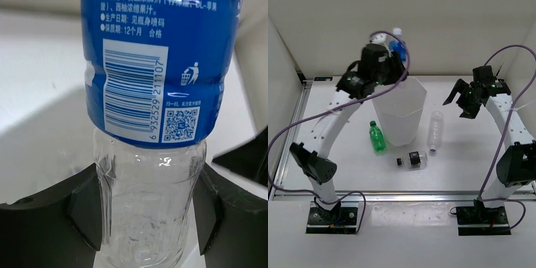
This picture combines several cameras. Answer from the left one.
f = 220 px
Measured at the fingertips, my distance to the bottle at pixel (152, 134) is 7.3cm.
